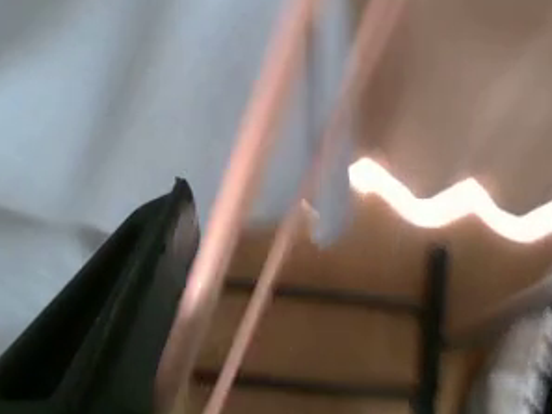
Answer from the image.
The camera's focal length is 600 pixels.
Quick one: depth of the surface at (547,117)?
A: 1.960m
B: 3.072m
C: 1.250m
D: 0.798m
D
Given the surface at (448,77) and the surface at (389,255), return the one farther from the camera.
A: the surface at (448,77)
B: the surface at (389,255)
B
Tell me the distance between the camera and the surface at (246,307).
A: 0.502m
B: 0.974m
B
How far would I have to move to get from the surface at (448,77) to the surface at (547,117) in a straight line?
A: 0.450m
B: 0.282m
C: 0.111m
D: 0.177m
D
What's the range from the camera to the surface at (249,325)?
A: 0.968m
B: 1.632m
A
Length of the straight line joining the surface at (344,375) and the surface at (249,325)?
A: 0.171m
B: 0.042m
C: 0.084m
A
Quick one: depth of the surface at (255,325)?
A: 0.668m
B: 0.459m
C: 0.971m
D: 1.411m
C
